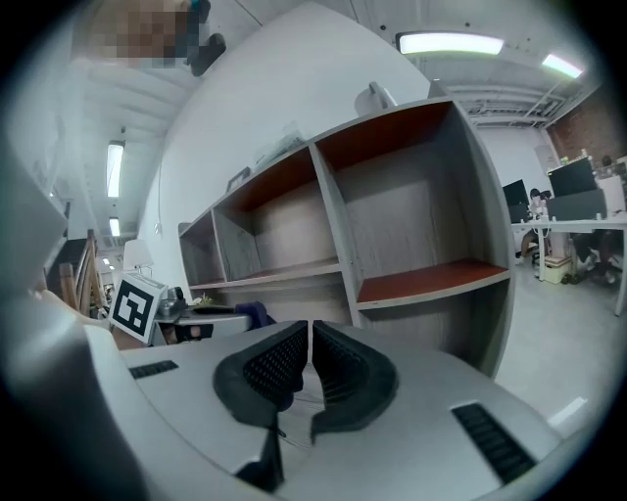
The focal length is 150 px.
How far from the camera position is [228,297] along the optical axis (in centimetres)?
57.1

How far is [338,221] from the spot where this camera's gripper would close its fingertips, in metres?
0.159

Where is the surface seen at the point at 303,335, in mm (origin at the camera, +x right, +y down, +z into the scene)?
(-7, 62, 97)

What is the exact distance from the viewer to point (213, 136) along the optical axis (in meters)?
0.555

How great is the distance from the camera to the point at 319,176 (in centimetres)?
21.9

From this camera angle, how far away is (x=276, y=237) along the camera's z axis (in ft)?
1.410

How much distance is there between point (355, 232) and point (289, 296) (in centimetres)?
26.6

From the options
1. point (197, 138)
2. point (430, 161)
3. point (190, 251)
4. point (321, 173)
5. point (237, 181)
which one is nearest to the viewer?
point (321, 173)

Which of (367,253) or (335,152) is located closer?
(335,152)

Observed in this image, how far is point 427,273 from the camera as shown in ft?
0.785

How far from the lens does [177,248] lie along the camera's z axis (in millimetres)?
823

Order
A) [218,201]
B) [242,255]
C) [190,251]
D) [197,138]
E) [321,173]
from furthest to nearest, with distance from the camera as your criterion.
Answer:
[197,138], [190,251], [242,255], [218,201], [321,173]

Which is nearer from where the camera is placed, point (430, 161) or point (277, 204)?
point (430, 161)

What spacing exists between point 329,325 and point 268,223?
393 millimetres

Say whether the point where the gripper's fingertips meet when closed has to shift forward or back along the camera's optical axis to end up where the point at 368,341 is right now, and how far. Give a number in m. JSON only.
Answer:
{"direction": "back", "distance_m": 0.035}

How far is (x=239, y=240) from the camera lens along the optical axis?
415mm

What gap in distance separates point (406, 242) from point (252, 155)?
54.2cm

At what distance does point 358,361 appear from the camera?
58mm

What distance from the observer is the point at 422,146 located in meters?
0.246

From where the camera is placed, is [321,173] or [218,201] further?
[218,201]

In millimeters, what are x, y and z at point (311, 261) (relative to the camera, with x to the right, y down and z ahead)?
(-4, 36, 387)

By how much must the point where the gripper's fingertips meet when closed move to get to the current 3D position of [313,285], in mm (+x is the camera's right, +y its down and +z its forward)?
(9, 45, 275)

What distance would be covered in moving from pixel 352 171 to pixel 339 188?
0.059 meters

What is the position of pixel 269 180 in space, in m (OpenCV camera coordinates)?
(-0.095, -0.152, 0.308)

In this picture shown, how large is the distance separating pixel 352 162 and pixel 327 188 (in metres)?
0.154

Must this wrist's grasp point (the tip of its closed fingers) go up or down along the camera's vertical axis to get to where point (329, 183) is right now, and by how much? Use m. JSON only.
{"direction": "up", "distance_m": 0.161}

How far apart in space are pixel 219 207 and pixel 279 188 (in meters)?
0.177
